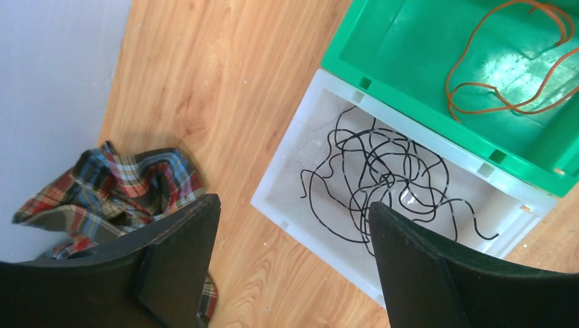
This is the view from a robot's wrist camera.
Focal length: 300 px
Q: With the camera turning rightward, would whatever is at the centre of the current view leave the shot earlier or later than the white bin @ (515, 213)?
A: Earlier.
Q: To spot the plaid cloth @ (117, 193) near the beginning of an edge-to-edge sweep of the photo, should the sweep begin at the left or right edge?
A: Left.
